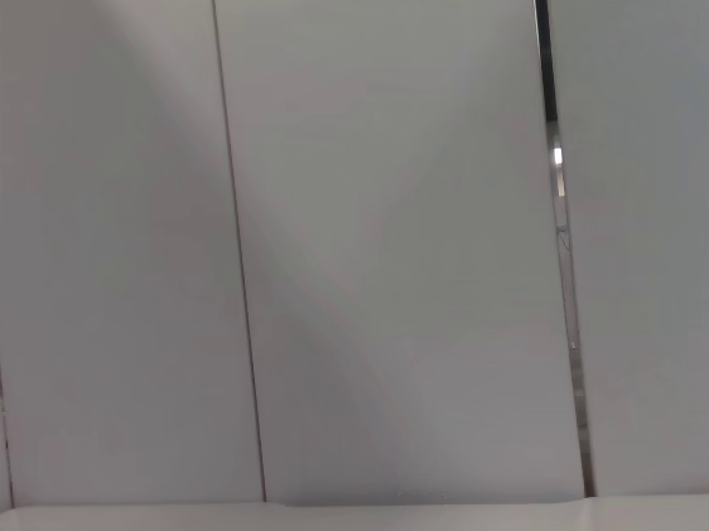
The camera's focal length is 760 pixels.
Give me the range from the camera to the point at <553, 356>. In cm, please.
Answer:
The point at <553, 356> appears at a camera distance of 78.9cm.
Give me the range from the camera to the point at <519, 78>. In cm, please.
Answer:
The point at <519, 78> appears at a camera distance of 75.4cm.
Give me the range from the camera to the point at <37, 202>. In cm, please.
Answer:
The point at <37, 202> appears at a camera distance of 90.5cm.
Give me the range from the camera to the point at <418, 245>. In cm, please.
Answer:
The point at <418, 245> appears at a camera distance of 80.3cm.
